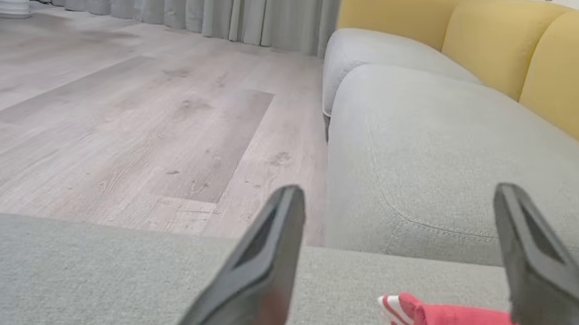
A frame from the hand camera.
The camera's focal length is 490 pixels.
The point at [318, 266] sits 15 in from the camera.
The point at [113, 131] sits 64 in from the camera.
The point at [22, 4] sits 117 in from the camera.
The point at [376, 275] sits 15 in from the camera.
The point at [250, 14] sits 140 in from the camera.
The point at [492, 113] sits 41 in from the camera.
